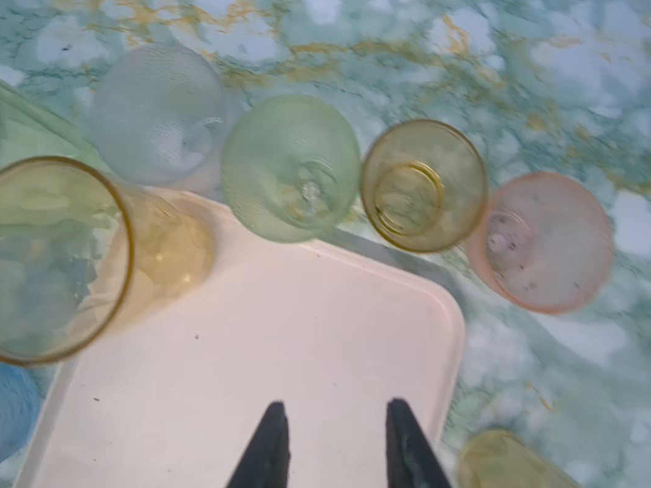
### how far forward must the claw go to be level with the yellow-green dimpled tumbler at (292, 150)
15.3 cm

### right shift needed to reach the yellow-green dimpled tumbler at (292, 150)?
No

